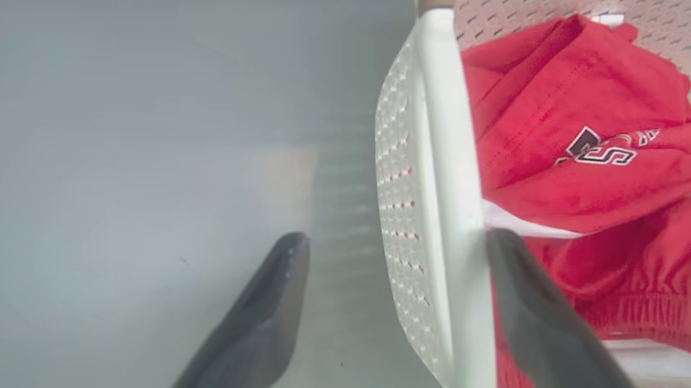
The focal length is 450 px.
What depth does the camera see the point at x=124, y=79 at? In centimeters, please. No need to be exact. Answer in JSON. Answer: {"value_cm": 27}
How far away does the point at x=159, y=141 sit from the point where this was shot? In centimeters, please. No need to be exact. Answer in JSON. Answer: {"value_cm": 27}
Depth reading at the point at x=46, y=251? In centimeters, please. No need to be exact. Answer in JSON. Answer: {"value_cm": 26}
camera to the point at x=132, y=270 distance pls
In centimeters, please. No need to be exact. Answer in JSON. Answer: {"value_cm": 27}
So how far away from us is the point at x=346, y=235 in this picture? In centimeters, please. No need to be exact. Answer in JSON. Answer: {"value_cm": 29}
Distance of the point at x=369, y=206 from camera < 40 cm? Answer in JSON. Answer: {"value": true}
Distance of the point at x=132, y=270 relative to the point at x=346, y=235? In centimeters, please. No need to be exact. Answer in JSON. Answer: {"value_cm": 12}
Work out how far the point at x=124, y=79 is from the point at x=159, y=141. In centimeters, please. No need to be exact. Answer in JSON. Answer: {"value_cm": 4}
